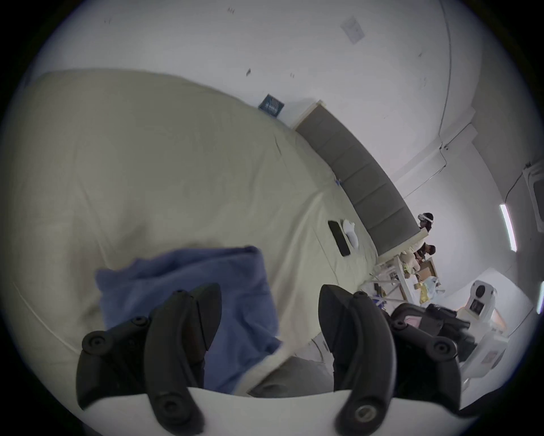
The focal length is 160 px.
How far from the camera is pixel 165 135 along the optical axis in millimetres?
292

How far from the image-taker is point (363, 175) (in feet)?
2.722

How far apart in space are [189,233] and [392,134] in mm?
2885

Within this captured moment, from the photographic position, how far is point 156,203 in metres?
0.215

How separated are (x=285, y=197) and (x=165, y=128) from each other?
386 mm

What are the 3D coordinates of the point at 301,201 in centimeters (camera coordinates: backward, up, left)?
(-53.1, 5.5, -9.7)

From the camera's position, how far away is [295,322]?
0.883 ft

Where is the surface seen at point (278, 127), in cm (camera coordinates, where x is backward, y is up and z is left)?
(-88.4, 55.4, -3.5)

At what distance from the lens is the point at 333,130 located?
95.5 centimetres

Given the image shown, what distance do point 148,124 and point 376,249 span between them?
1.088m

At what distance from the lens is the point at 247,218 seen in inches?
13.22

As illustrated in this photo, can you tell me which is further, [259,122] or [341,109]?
[341,109]

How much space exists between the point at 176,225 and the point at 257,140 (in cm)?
48.3

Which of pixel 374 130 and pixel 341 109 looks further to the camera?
pixel 374 130

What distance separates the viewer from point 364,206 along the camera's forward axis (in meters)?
0.826

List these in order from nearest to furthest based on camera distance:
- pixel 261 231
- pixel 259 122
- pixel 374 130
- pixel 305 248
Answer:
pixel 261 231, pixel 305 248, pixel 259 122, pixel 374 130

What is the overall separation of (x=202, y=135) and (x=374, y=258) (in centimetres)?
92.5

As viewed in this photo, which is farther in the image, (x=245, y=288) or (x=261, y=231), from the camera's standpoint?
(x=261, y=231)

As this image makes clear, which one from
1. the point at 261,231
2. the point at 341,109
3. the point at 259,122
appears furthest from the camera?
the point at 341,109

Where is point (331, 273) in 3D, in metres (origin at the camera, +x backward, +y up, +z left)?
(-0.437, -0.162, -0.176)

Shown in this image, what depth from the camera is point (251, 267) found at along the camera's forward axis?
23.1 centimetres

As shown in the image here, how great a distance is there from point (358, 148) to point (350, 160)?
0.099 metres

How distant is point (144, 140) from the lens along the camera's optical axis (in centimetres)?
24.6
